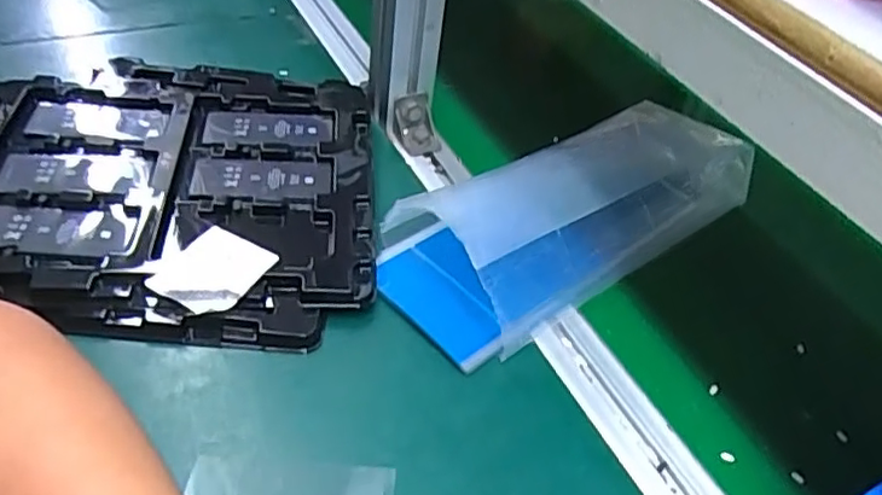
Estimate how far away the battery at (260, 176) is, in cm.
49.3
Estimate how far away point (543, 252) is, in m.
0.463
